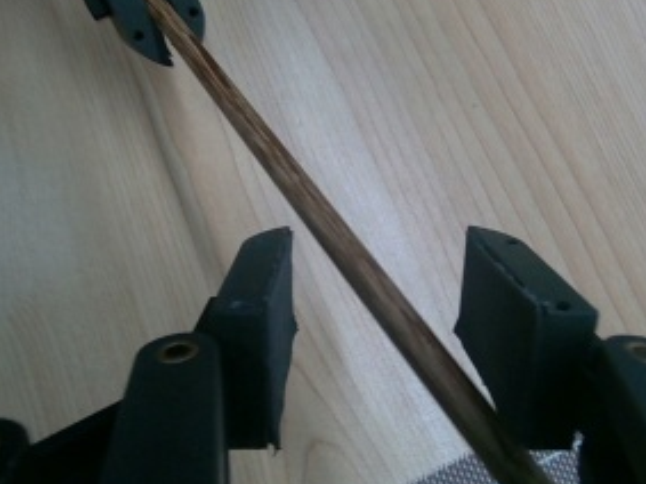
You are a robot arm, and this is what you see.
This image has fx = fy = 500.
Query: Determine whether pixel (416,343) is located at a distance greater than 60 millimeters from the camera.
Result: yes
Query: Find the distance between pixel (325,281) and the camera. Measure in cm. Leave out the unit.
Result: 17.2
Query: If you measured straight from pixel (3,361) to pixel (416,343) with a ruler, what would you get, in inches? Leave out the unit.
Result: 5.2
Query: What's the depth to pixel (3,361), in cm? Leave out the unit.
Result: 15.4
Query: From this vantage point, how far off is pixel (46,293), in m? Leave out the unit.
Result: 0.160
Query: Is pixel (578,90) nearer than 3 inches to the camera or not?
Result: no
